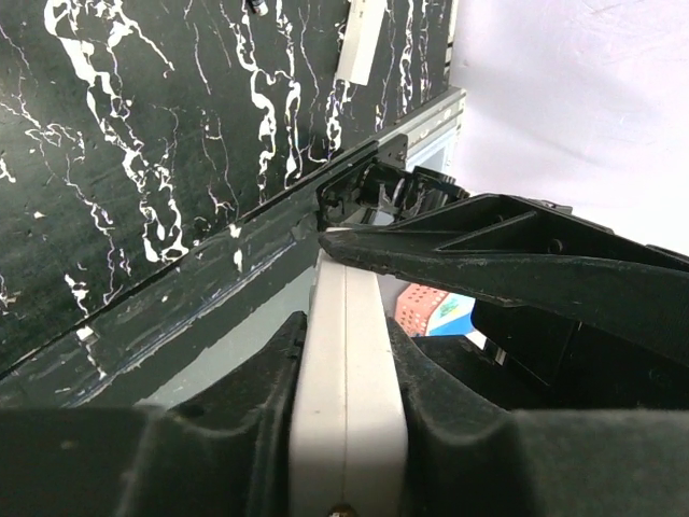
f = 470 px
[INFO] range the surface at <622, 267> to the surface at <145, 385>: 44 centimetres
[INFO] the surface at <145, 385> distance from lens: 45 centimetres
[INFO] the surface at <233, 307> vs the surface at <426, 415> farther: The surface at <233, 307>
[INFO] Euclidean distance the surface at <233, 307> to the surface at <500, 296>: 42 centimetres
